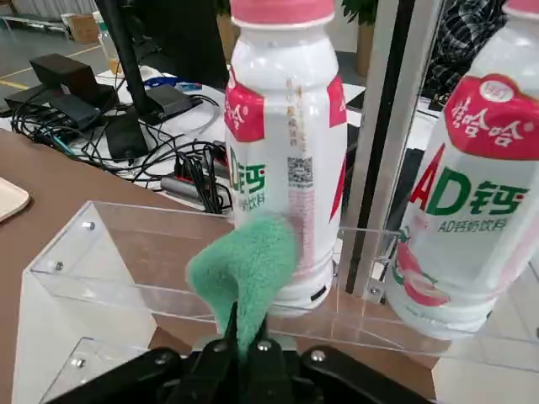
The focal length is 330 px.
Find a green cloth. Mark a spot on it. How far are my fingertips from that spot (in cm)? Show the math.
Where the fingertips would meet: at (252, 317), depth ≈ 15.6 cm
Green cloth: at (245, 269), depth ≈ 14.2 cm
Ahead = object depth − fingertip depth = 14.2 − 15.6 = -1.4 cm
Right of the fingertips ≈ -0.2 cm
Down from the fingertips ≈ -2.6 cm
Straight-line distance = √(ahead² + right² + down²) = √((-1.4)² + (-0.2)² + (-2.6)²) = 3.0 cm
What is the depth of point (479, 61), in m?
0.130
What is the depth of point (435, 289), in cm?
18.0
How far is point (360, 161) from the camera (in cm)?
30.0
